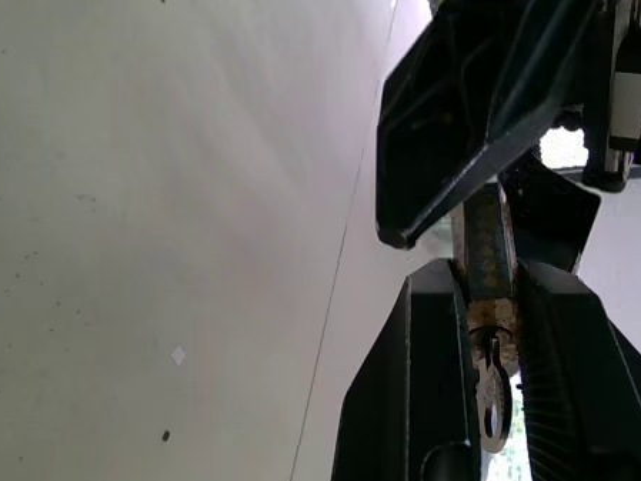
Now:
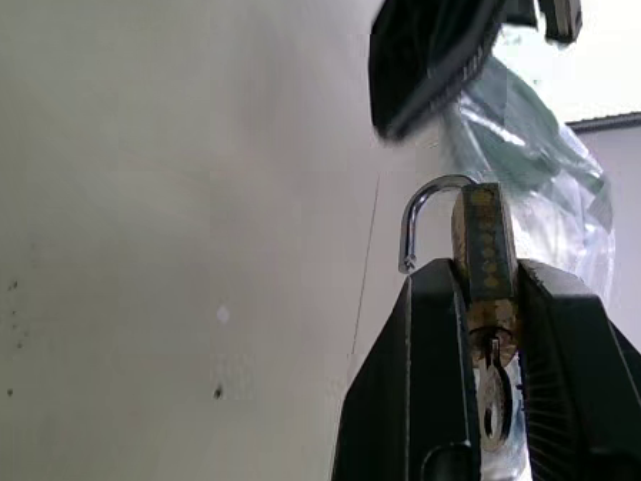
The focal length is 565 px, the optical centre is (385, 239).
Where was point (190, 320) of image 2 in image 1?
[145, 360]
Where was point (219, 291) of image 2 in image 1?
[176, 332]
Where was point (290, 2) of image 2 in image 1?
[266, 56]
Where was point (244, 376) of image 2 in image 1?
[197, 416]
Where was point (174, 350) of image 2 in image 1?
[127, 389]
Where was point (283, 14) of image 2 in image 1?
[258, 68]
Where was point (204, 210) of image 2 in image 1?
[167, 254]
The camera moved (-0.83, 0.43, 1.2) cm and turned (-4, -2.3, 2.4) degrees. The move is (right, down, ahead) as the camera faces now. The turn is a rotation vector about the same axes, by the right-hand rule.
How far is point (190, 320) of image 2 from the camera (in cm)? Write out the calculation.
Same point in image 1: (145, 360)
Lens distortion: small
Corrected for the turn = (145, 360) rotated by (4, 2.3, -2.4) degrees = (178, 327)
Parallax in x = 178 − 190 = -12 px
Pixels from centre = 178 − 385 = -207 px
Depth = (focal length × move right − pixels from centre × move ahead) / parallax = (565 × (-0.83) − (-207) × 1.2) / (-12) = (-468.95 − (-248.4)) / (-12) = -220.55 / (-12) = 18.4 cm
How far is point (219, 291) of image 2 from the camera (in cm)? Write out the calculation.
Same point in image 1: (176, 332)
Lens distortion: small
Corrected for the turn = (176, 332) rotated by (4, 2.3, -2.4) degrees = (206, 299)
Parallax in x = 206 − 219 = -13 px
Pixels from centre = 206 − 385 = -179 px
Depth = (focal length × move right − pixels from centre × move ahead) / parallax = (565 × (-0.83) − (-179) × 1.2) / (-13) = (-468.95 − (-214.8)) / (-13) = -254.15 / (-13) = 19.6 cm
